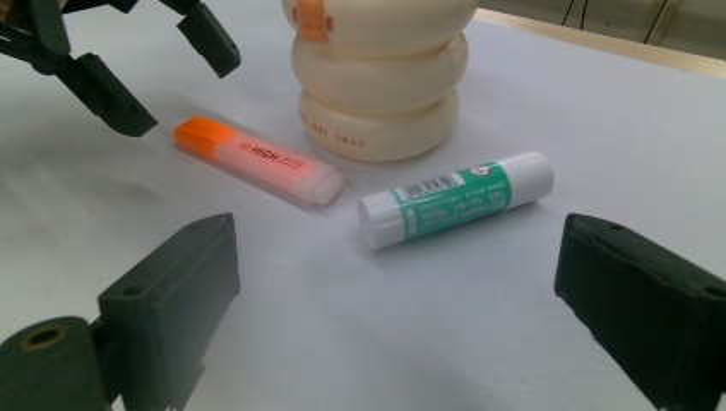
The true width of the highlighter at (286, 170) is 0.023m.
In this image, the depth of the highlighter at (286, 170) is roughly 0.201m.
